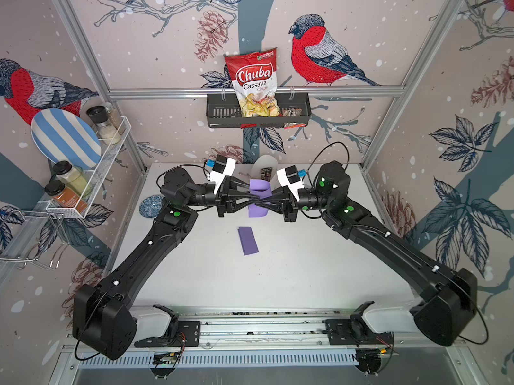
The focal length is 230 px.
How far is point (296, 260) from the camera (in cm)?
91.6
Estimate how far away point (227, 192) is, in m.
0.56
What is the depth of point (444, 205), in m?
0.79
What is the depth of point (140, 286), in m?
0.46
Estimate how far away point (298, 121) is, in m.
0.91
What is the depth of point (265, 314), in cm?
80.8
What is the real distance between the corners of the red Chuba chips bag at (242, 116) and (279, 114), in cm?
14.3
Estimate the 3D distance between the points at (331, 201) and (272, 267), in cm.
44.5
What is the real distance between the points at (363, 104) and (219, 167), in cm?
85.4
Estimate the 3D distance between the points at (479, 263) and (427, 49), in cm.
71.8
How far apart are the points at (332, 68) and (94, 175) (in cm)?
94.0
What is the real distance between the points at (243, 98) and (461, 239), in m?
0.86
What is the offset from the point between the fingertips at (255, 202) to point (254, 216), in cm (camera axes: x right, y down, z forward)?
0.0, 3.9, 2.5
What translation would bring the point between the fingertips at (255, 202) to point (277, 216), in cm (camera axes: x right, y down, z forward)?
6.0, 3.7, 0.4
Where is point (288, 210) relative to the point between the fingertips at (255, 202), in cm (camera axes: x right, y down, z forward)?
8.8, 1.9, -0.8
